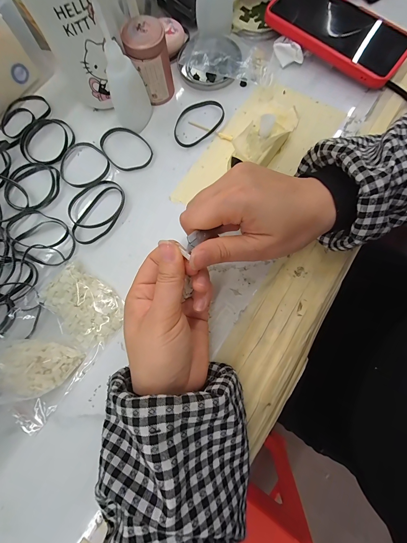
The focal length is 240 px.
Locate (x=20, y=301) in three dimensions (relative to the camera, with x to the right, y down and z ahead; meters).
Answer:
(-0.187, 0.031, 0.248)

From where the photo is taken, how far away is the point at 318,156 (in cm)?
20.9

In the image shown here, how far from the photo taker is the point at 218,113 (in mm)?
297

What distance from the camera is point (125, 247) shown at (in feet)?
0.87

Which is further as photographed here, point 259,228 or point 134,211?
point 134,211

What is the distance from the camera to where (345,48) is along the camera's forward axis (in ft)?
1.49

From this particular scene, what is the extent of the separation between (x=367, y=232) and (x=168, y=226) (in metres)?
0.18

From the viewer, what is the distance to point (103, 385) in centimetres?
23.4

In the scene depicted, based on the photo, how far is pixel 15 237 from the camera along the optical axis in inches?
10.66

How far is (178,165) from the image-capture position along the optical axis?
0.28 metres

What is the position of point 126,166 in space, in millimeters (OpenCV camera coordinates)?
(-91, -123, 285)

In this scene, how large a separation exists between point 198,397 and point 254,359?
0.273 ft

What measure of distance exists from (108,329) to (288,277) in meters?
0.19

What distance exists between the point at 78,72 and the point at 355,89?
0.32m

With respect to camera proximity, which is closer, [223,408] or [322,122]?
[223,408]

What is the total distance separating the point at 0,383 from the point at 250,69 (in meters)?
0.43

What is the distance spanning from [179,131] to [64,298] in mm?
231

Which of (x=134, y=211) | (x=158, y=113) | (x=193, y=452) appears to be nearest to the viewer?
(x=193, y=452)

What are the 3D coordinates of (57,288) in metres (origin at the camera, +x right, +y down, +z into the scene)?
(-0.147, 0.017, 0.246)

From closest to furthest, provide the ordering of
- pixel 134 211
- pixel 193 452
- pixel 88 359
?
pixel 193 452
pixel 88 359
pixel 134 211

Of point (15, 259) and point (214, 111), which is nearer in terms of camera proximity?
point (15, 259)

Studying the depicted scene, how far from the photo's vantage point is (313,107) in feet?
0.96

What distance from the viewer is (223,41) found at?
312mm
